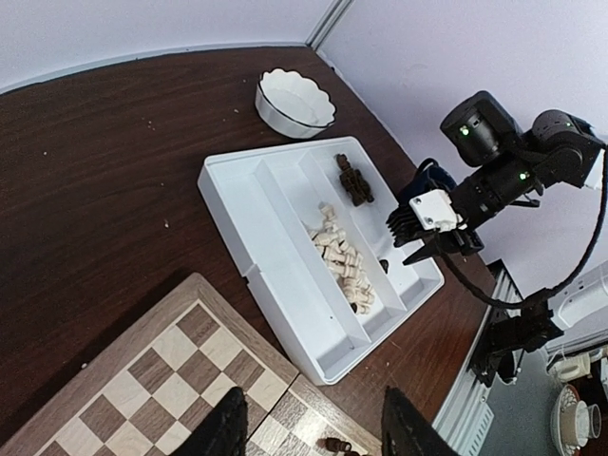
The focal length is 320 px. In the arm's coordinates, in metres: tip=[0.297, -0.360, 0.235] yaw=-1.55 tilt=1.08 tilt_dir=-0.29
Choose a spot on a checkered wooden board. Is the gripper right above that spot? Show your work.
Checkered wooden board: at (138, 401)
Where the gripper would land: (198, 406)
Gap right in the picture ≈ -0.056 m
Gap up in the picture ≈ -0.006 m
Picture right, in the arm's axes = (cos(yaw), sin(yaw)) = (cos(-1.55), sin(-1.55)) = (0.021, -1.000)
Picture up, in the arm's axes = (-sin(yaw), cos(yaw)) = (1.000, 0.021)
Move = gap right * picture right + gap up * picture up = -0.056 * (0.021, -1.000) + (-0.006) * (1.000, 0.021) = (-0.007, 0.056) m
New position = tip + move = (0.297, -0.360) + (-0.007, 0.056) = (0.290, -0.304) m
Length of the move = sqrt((-0.007)^2 + 0.056^2) = 0.056 m
Lined up (within 0.02 m)? 0.056 >= 0.02, so no
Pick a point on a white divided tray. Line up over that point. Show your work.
White divided tray: at (262, 194)
Where the gripper would land: (198, 406)
Gap right in the picture ≈ 0.041 m
Gap up in the picture ≈ 0.257 m
Picture right, in the arm's axes = (cos(yaw), sin(yaw)) = (cos(-1.55), sin(-1.55)) = (0.021, -1.000)
Picture up, in the arm's axes = (-sin(yaw), cos(yaw)) = (1.000, 0.021)
Move = gap right * picture right + gap up * picture up = 0.041 * (0.021, -1.000) + 0.257 * (1.000, 0.021) = (0.258, -0.036) m
New position = tip + move = (0.297, -0.360) + (0.258, -0.036) = (0.555, -0.396) m
Length of the move = sqrt(0.258^2 + (-0.036)^2) = 0.260 m
Lined up already (within 0.02 m)? 0.260 >= 0.02, so no
